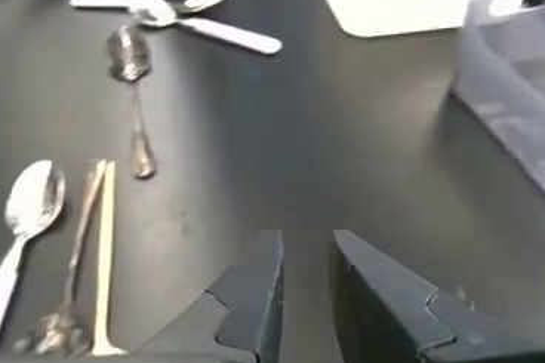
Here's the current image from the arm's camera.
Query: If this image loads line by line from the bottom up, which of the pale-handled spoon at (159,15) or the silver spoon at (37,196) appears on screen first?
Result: The silver spoon.
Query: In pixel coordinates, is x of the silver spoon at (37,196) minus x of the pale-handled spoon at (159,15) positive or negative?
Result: Negative.
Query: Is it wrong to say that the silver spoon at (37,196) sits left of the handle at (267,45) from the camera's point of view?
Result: No.
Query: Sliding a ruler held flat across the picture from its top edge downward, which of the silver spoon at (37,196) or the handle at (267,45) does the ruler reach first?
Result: The handle.
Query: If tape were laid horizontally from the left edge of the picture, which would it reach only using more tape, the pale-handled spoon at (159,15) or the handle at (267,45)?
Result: The handle.
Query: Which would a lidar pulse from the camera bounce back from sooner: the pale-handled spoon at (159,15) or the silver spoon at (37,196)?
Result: The silver spoon.
